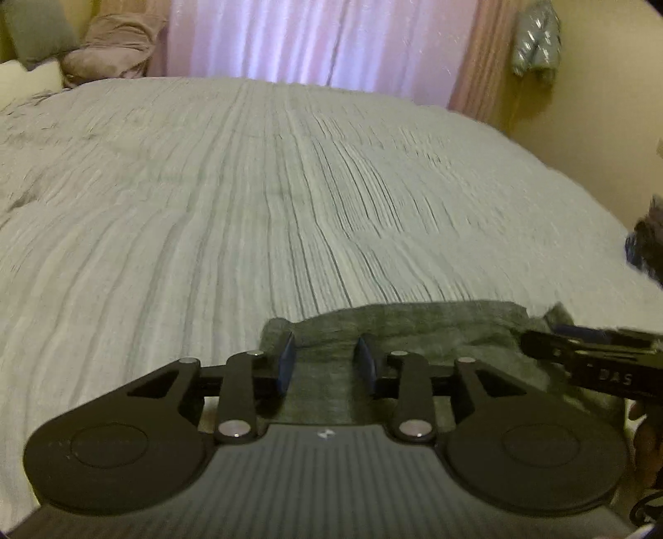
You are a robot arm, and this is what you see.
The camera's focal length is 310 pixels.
Prompt: Estimate the true distance between the surface at [83, 307] and the surface at [346, 28]. Tell me briefly.
Response: Around 1.81 metres.

Prompt: Is it the case that the surface at [83, 307] is closer to the camera than the surface at [394, 32]? (Y/N)
Response: Y.

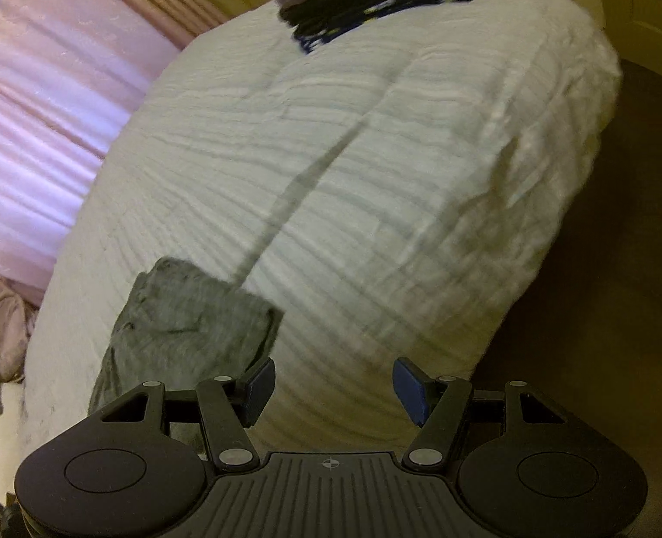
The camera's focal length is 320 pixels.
Prompt: Estimate the true distance between the surface at [439, 334] and the surface at [558, 61]. Tell me briefly.
Response: Around 0.27 metres.

Prompt: Is it the case that the surface at [439, 334] is closer to the camera than the surface at [409, 176]? (Y/N)
Response: Y.

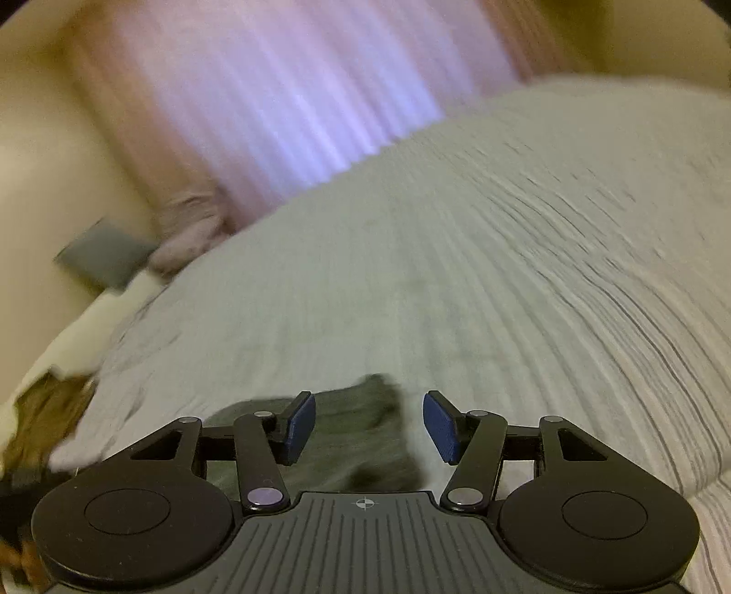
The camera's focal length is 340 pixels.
Prompt: Estimate the true distance between the surface at [565, 182] and the surface at [463, 208]. Tell me briefly.
Response: Around 0.15 metres.

Prompt: Is it the case that the surface at [117, 119] is closer to the camera than the surface at [458, 241]? (Y/N)
Response: N.

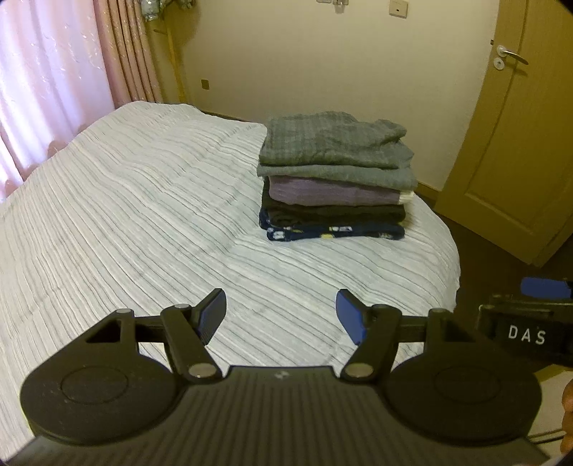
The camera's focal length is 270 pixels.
Prompt: Estimate the true distance between the surface at [156, 146] and the surface at [402, 75]. Tell me briefly.
Response: Around 1.23 metres.

Prompt: Is it the case that the surface at [55, 204] is closer to the camera than the surface at [224, 30]? (Y/N)
Response: Y.

